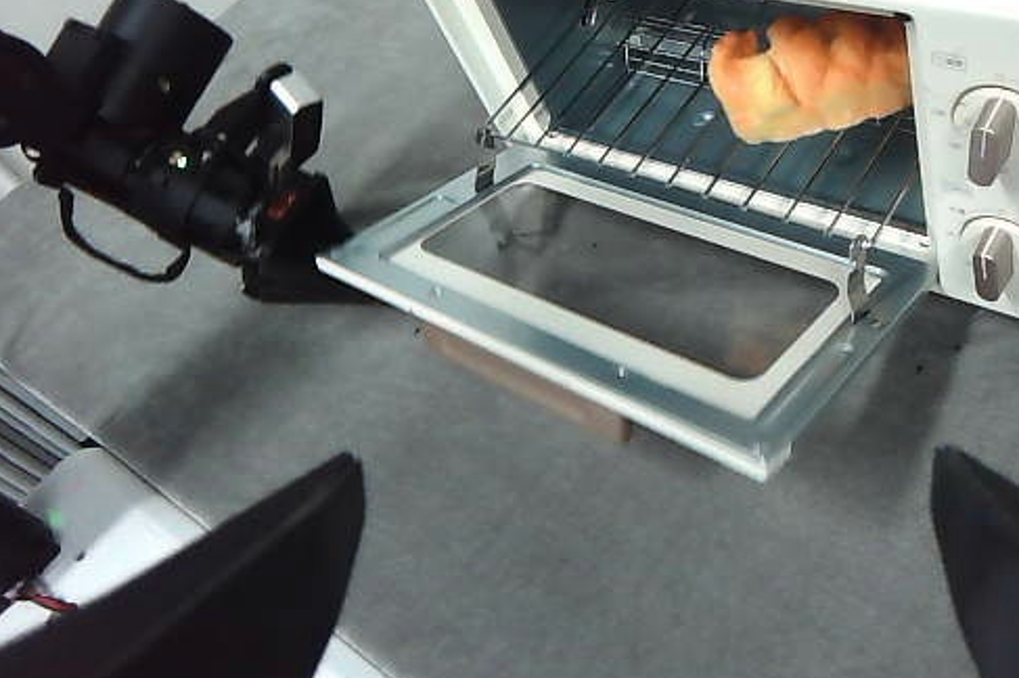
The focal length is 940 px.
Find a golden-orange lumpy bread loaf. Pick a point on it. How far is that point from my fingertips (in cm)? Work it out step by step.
Where the fingertips would meet: pixel (654, 481), depth ≈ 12.3 cm
Golden-orange lumpy bread loaf: pixel (831, 70), depth ≈ 43.0 cm
Forward = object depth - fingertip depth = 43.0 - 12.3 = 30.7 cm
Right of the fingertips ≈ 8.3 cm
Down from the fingertips ≈ -11.4 cm
Total distance = √(forward² + right² + down²) = √(30.7² + 8.3² + (-11.4)²) = 33.8 cm
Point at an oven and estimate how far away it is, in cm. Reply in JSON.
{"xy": [702, 279], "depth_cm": 55.1}
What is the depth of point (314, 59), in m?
0.833
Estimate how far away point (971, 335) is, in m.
0.479
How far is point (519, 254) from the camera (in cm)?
60.6
